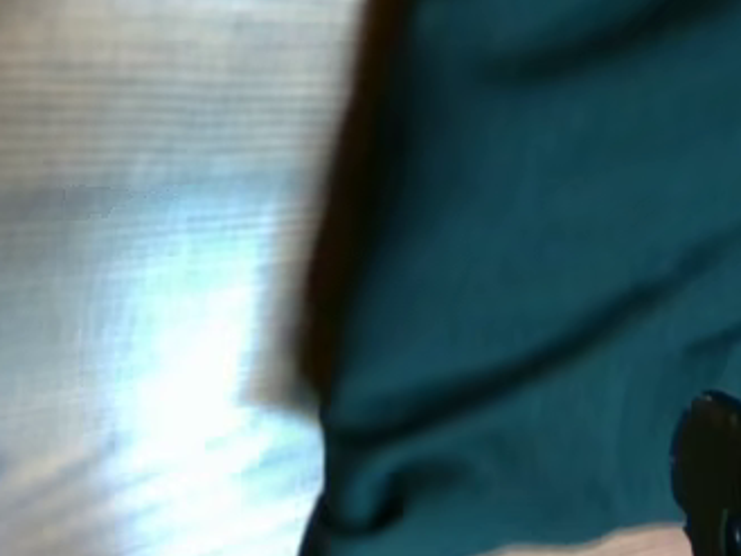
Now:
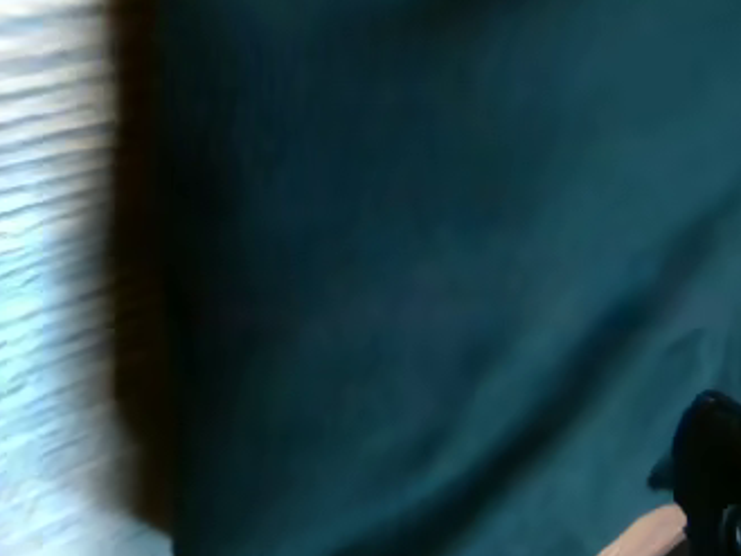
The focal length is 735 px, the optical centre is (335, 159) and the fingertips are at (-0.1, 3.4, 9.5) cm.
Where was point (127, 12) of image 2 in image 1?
[373, 46]
